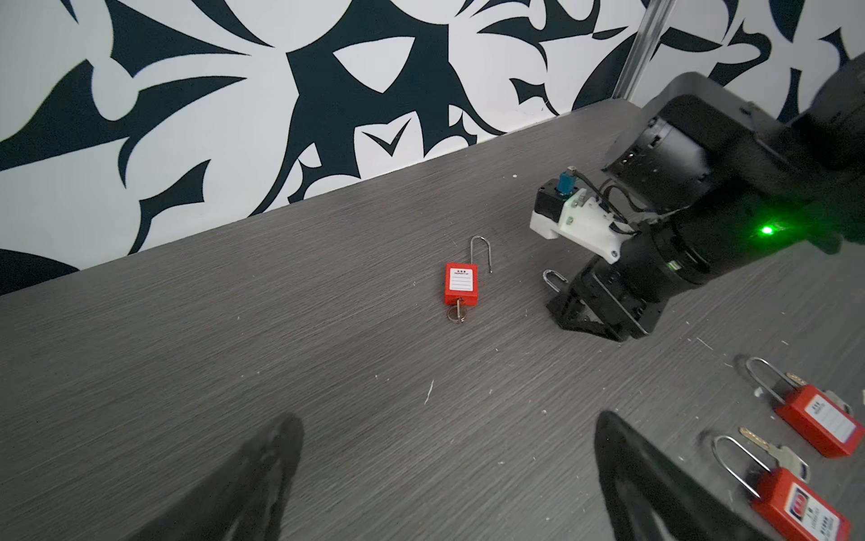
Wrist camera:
Query: gap between jaw tips and the red padlock at (788, 504)? No need to be exact.
Result: Something like 0.34 metres.
Query: How much do the fingers need to go left or right to get in line with the small key at (788, 460)? No need to be exact.
Result: 0.31 metres to the right, more or less.
Query: gripper cam: up or down to line up with the small key at (788, 460)?
Result: Needs to go down.
Query: Along the approach axis, how far is the small key at (788, 460) ahead of the jaws? No need to be exact.
Result: Roughly 0.10 metres ahead of the tips.
